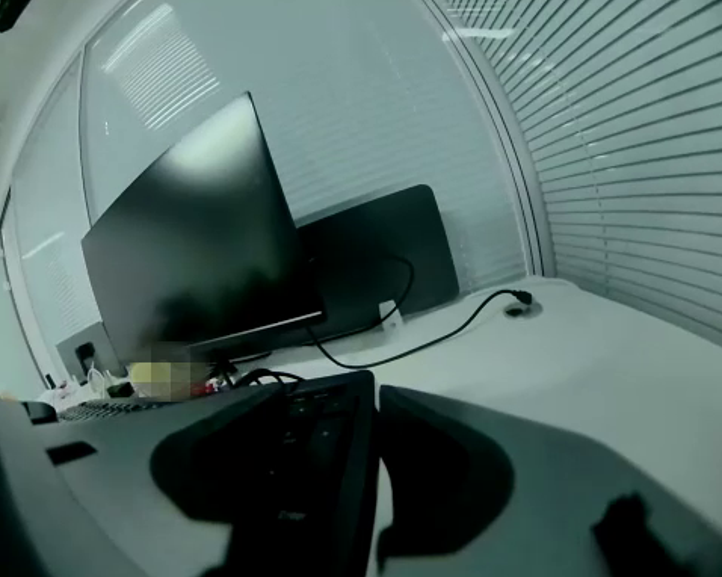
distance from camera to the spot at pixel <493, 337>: 32 centimetres
